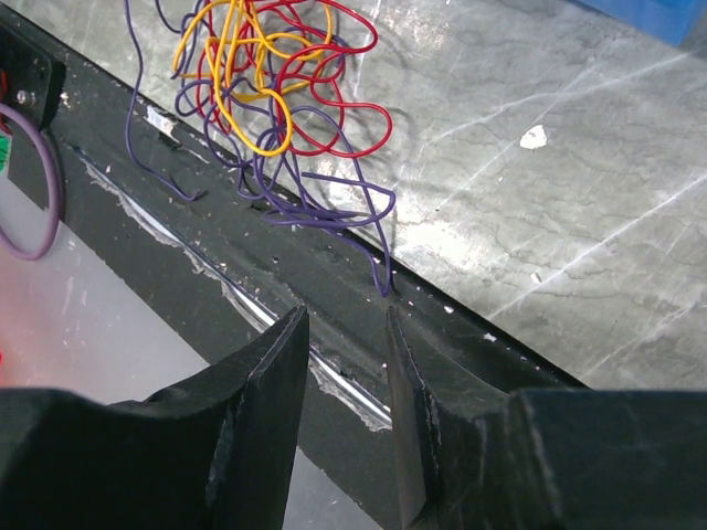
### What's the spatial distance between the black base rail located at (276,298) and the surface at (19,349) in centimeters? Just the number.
30.6

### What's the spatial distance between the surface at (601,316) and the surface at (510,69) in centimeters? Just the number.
10.2

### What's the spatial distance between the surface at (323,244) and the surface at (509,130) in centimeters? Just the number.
10.2

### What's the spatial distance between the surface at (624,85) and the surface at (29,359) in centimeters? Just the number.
47.1

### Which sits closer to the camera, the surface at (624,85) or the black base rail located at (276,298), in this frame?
surface at (624,85)

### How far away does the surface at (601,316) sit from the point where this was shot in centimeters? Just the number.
16.1

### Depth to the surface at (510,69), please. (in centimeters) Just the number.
16.9

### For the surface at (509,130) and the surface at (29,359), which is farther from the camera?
surface at (29,359)

